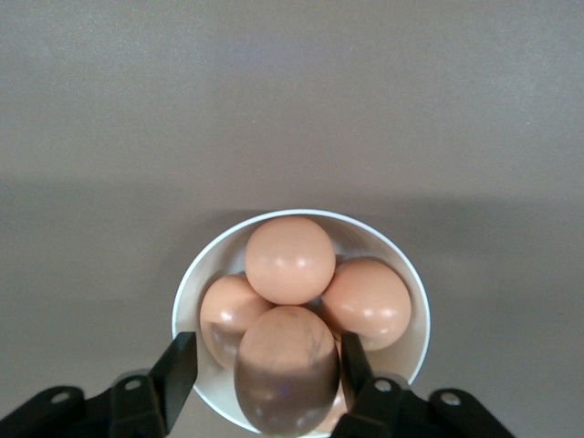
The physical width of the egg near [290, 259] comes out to 1.6 in.
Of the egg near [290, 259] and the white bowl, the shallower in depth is the egg.
